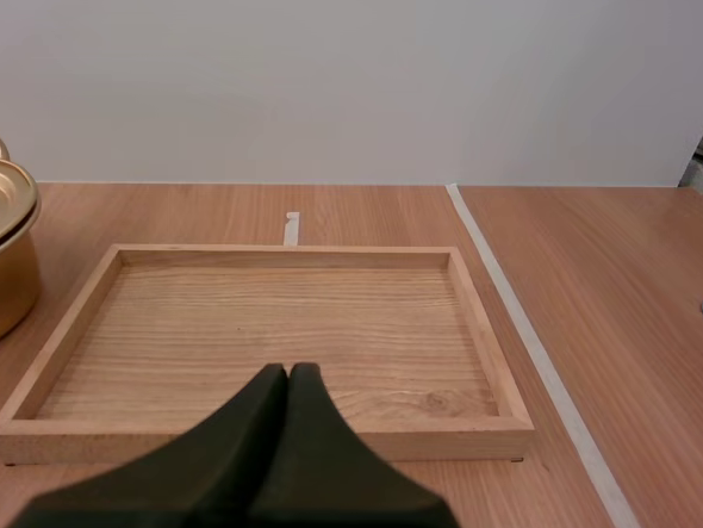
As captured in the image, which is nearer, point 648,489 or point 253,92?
point 648,489

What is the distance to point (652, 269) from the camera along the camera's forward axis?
38.6 centimetres

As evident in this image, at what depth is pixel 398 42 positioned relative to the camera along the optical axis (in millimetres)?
406

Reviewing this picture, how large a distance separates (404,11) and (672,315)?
0.320 meters

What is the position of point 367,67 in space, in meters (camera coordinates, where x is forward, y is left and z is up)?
(0.417, -0.014, 0.178)

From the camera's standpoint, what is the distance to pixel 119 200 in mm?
443

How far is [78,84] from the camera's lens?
0.411 metres

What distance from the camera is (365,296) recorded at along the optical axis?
0.331 meters

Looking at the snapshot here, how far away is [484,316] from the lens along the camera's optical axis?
0.961ft

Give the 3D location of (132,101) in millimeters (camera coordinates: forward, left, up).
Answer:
(423, 203, 151)

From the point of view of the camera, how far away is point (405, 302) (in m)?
0.327

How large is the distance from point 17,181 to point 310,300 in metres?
0.211

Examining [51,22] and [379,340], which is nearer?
[379,340]

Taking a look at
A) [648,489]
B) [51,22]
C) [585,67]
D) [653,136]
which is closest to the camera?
[648,489]

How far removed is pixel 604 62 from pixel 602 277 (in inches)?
8.12

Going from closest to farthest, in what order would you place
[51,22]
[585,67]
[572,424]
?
[572,424]
[51,22]
[585,67]

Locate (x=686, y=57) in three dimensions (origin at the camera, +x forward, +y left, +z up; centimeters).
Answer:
(43.0, -31.1, 19.1)

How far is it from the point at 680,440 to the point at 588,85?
327mm

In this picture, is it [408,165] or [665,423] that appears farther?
[408,165]

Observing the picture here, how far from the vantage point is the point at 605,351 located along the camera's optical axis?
1.009ft

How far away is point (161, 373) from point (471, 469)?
0.583 feet

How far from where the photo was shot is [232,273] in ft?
1.127

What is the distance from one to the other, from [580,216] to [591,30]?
16.7 cm
